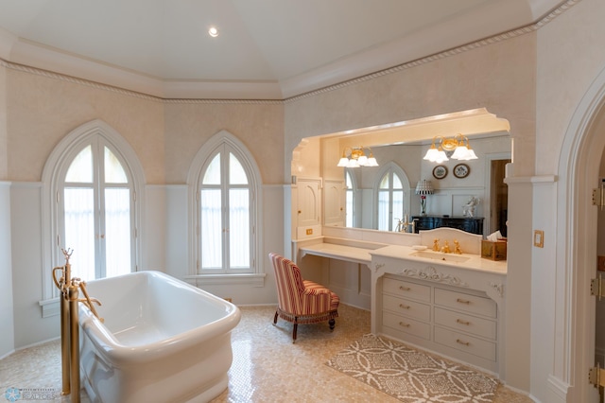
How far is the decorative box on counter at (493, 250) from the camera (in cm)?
302.0
